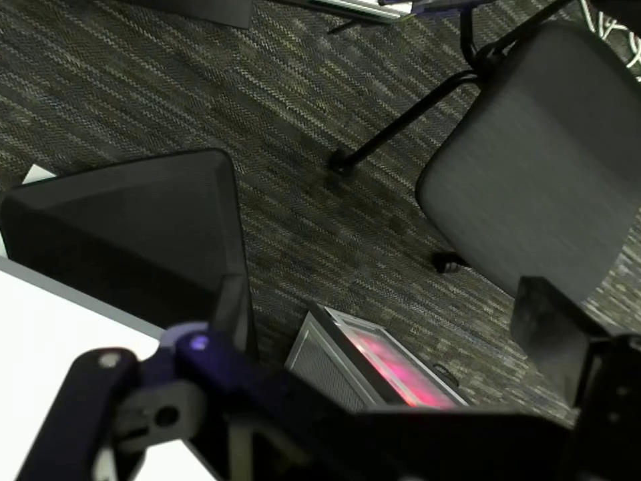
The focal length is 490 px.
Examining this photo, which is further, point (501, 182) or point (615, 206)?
point (615, 206)

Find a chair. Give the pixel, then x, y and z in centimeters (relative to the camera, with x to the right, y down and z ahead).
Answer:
[545,161], at (39.6, -14.0, 89.3)

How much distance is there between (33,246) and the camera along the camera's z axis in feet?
3.311

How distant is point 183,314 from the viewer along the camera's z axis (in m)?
1.184

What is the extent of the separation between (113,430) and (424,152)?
52.56 inches

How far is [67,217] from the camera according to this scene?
3.356 feet

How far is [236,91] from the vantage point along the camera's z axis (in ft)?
3.748

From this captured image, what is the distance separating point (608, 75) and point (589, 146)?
126 mm

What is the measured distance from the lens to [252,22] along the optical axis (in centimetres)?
111.6

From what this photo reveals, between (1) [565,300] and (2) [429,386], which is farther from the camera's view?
(2) [429,386]

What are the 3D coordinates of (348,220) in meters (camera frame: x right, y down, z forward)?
(0.073, -0.055, 1.320)

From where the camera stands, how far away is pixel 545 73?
0.853m

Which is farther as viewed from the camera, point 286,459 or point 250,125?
point 250,125

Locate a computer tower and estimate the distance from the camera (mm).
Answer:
[331, 361], 1097 mm

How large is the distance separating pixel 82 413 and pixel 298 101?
1170 mm

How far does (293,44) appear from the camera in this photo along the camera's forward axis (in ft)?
3.803

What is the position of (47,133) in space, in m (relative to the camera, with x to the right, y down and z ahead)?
(-0.593, -0.233, 1.028)

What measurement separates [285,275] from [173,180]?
0.385 m

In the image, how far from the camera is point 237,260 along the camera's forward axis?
1213 millimetres
